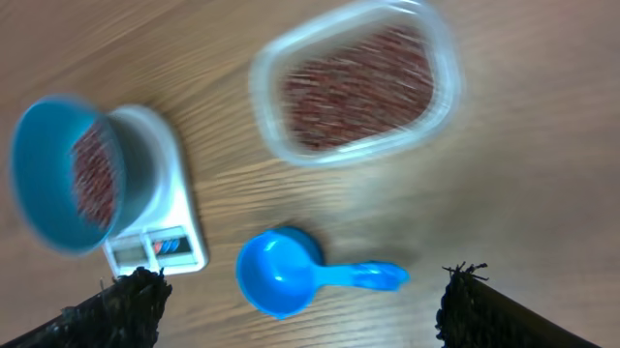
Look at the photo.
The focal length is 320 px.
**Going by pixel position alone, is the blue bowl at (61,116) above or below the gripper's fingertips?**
Above

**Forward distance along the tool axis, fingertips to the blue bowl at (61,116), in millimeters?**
276

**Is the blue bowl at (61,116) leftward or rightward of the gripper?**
left

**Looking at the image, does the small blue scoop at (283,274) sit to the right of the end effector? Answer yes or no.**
No

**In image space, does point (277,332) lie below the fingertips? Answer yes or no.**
Yes

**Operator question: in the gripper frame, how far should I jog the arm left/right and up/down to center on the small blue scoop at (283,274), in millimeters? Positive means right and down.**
(-29, 184)

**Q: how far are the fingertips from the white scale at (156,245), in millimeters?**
369

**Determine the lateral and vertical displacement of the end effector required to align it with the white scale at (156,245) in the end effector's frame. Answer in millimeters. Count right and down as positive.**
(-196, 181)

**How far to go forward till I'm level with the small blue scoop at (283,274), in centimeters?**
20.6

